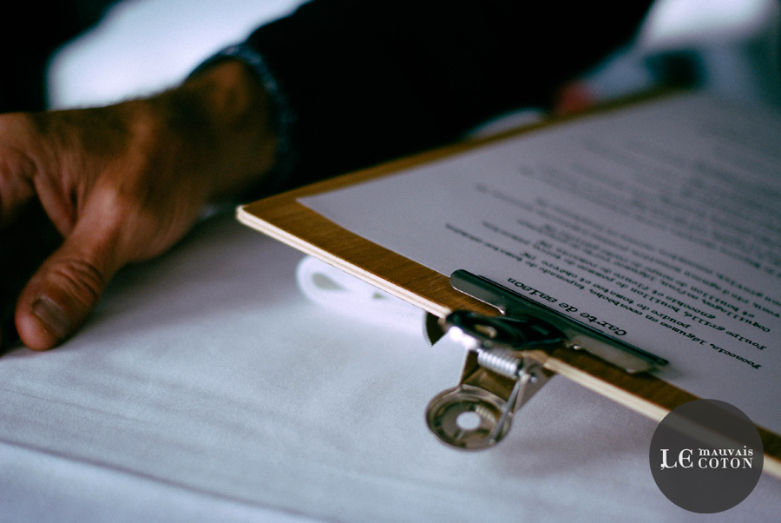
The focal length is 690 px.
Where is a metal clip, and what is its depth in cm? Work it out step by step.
Position in the image: (508, 362)
Edge pixels: (426, 409), (587, 326)
Span in the image = √((587 - 426)² + (409 - 326)²) = 181 px
Physical span ≈ 5.6 cm
Distance from the camera = focal length · physical span / span in the image = 690 · 5.6 / 181 = 21.3 cm
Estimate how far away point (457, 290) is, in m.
0.23
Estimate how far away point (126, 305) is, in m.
0.28
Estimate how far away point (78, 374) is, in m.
0.24
